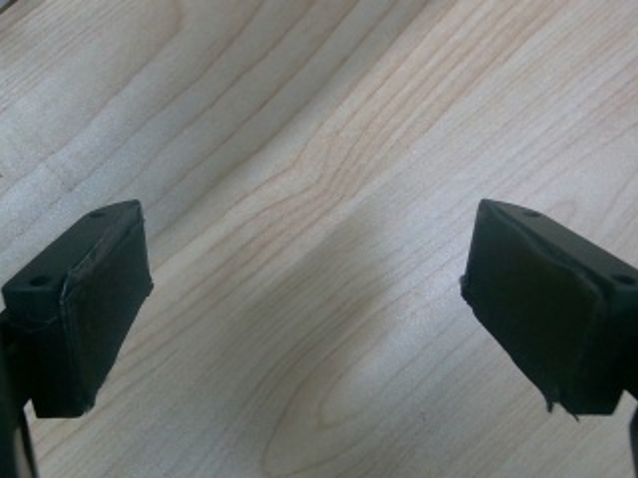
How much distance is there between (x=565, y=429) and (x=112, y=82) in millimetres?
173

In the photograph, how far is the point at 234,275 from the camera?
0.126 m

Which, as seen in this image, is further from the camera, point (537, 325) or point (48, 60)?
point (48, 60)

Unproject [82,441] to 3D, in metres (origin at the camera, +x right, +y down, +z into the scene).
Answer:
(-0.068, 0.058, 0.117)

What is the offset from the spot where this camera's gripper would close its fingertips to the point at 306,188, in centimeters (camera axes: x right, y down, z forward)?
(0.1, -1.1, 2.3)

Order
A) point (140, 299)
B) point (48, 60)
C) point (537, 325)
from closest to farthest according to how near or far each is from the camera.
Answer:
point (537, 325) < point (140, 299) < point (48, 60)

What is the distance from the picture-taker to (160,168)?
12.4 cm

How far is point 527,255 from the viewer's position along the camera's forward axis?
70mm

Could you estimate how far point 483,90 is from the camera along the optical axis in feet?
0.463

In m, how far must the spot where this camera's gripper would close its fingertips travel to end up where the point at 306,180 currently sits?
0.027

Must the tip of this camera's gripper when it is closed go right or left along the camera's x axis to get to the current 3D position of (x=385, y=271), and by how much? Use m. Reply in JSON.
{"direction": "right", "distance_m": 0.025}

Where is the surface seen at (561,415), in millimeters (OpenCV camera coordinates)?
(74, 54, 139)

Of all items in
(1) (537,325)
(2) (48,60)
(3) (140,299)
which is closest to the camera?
(1) (537,325)

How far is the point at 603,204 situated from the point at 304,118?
99mm

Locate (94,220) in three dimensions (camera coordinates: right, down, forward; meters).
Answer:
(-0.049, -0.004, 0.090)

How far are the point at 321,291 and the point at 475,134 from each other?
0.069 meters

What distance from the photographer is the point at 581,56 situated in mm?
147

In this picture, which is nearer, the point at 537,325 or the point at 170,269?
the point at 537,325

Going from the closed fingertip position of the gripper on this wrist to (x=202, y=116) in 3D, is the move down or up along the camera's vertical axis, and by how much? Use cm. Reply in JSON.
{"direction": "up", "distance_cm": 3.2}

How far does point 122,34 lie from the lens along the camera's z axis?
12.4 cm

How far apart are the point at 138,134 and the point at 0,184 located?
0.042 meters

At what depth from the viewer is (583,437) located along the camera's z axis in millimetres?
140

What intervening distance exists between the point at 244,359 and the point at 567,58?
13.9 cm

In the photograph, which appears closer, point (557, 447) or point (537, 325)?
point (537, 325)

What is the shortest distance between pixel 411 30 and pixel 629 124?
0.251 ft

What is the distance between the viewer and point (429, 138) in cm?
13.8

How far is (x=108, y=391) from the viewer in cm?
11.9
